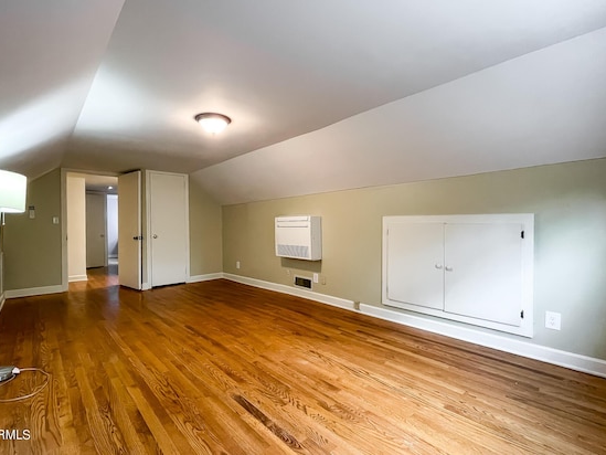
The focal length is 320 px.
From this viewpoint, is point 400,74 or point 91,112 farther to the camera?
point 91,112

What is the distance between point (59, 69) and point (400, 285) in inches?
132

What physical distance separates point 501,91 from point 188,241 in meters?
5.10

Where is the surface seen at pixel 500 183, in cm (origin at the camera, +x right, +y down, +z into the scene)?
(172, -38, 285)

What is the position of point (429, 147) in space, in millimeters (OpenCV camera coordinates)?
(1136, -721, 2916)

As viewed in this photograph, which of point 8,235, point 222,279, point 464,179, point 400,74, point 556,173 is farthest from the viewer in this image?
point 222,279

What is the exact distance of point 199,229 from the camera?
236 inches

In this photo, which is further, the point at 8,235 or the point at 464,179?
the point at 8,235

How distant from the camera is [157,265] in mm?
5349

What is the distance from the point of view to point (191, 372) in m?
2.31

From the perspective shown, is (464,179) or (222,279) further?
(222,279)

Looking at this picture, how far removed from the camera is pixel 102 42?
60.0 inches

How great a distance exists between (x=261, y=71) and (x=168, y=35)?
59cm

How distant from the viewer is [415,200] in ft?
11.3

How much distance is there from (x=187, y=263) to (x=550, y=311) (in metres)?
5.17

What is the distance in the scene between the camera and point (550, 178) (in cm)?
260

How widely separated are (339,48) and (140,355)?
2710 millimetres

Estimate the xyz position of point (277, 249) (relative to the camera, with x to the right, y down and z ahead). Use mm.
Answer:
(-404, 333, 4916)

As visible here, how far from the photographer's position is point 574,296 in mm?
2490

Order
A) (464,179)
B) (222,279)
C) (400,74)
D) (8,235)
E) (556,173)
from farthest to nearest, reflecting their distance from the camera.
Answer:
(222,279), (8,235), (464,179), (556,173), (400,74)

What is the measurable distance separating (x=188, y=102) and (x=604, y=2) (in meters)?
2.45

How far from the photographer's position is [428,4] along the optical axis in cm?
146

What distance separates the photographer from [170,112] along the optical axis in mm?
2643
